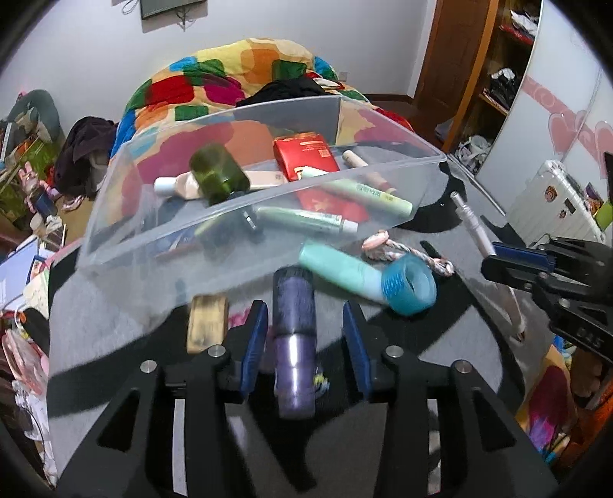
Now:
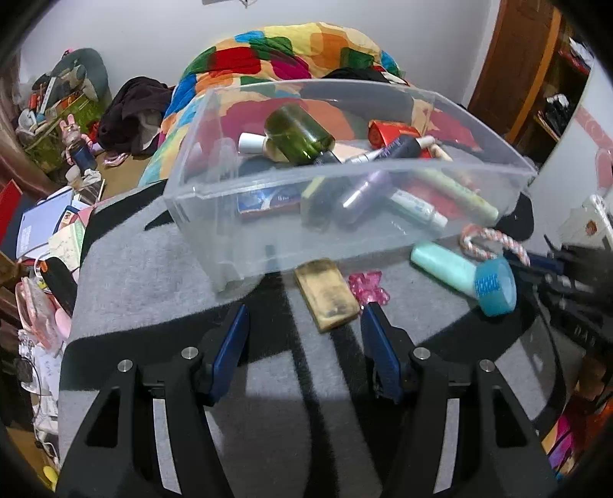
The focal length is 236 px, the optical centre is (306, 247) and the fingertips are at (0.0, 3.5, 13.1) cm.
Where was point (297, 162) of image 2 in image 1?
[212, 195]
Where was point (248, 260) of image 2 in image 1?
[163, 297]
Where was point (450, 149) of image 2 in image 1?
[366, 150]
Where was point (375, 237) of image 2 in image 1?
[278, 257]
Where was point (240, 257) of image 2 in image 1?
[156, 295]
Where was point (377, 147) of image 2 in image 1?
[282, 166]
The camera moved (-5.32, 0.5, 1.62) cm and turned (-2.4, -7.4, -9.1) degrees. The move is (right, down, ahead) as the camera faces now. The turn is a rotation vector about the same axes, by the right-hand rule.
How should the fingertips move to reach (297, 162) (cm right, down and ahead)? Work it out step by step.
In image 1: (212, 195)
Lens distortion: too large to triangulate
Depth ≈ 18.2 cm
Right of the camera ≈ -0.7 cm
Down from the camera ≈ -6.8 cm
From the fingertips = (right, down, depth) - fingertips = (-0.7, -6.8, 18.2) - (0.0, 3.5, 13.1) = (-0.7, -10.3, 5.1) cm
Would closing now pinch that exact spot? no
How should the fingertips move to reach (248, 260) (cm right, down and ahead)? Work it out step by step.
In image 1: (163, 297)
Lens distortion: too large to triangulate
Depth ≈ 12.5 cm
Right of the camera = (x - centre x) × depth / focal length = (248 - 306) × 12.5 / 236 = -3.1 cm
Down from the camera = (y - centre y) × depth / focal length = (260 - 247) × 12.5 / 236 = 0.7 cm
From the fingertips = (right, down, depth) - fingertips = (-3.1, 0.7, 12.5) - (0.0, 3.5, 13.1) = (-3.1, -2.8, -0.6) cm
Would closing now pinch that exact spot? no
